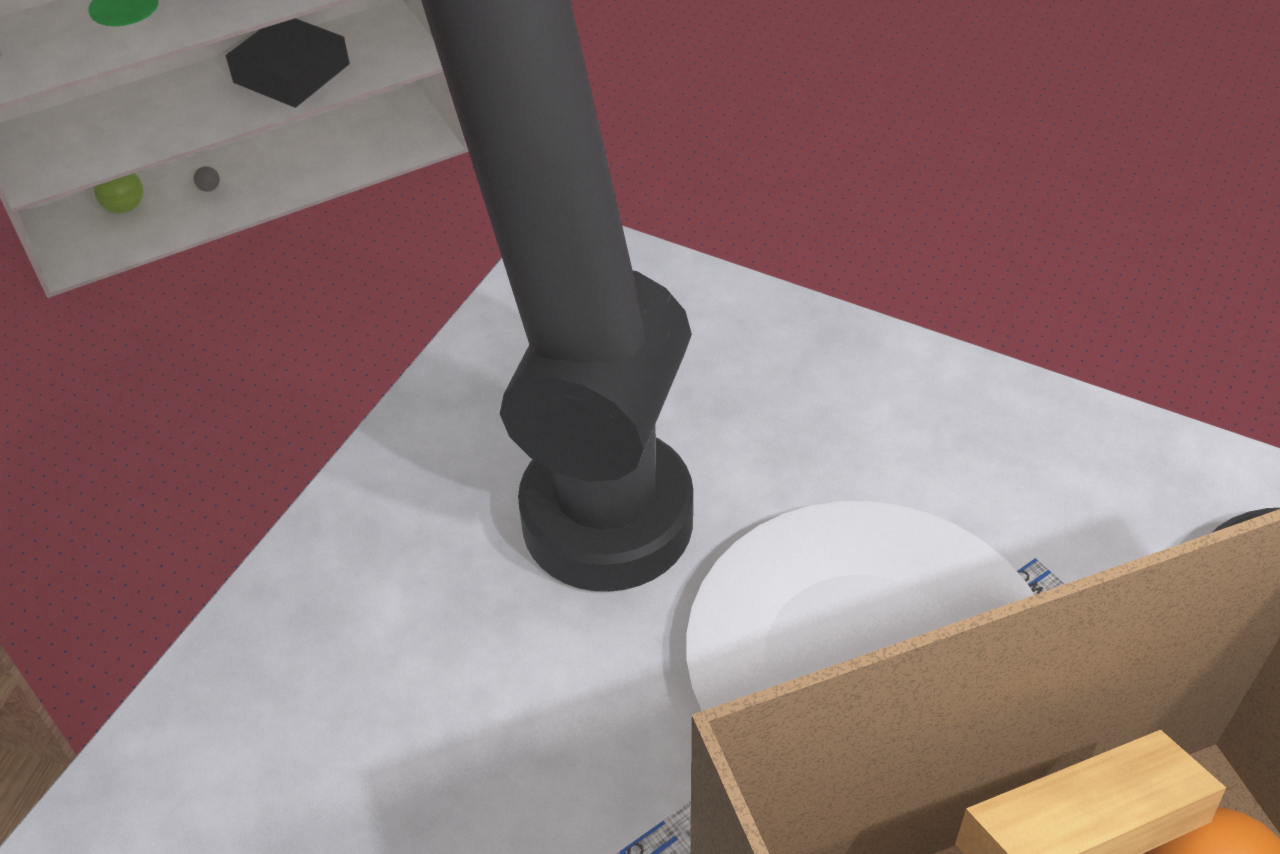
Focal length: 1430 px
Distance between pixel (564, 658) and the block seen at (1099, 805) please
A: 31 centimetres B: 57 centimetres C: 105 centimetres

A

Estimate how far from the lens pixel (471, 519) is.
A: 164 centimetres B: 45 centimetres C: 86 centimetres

C

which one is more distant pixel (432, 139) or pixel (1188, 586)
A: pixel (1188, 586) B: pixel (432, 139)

B

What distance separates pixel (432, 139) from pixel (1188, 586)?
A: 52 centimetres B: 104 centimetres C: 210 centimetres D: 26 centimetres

C

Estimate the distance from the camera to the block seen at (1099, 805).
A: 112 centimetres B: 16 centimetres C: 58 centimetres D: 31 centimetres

C

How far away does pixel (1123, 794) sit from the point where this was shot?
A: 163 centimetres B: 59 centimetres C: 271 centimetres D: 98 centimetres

B

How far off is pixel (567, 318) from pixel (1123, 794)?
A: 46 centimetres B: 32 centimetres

B

